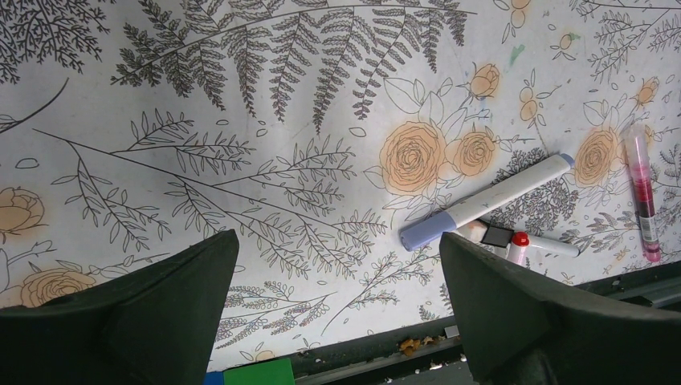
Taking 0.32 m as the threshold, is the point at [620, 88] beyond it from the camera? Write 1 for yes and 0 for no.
0
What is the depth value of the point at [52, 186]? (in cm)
13.2 cm
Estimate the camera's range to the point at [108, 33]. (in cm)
12.3 cm
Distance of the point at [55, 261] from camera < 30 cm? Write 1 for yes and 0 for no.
1
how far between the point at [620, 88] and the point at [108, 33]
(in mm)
284 mm
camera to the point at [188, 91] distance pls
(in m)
0.137 m
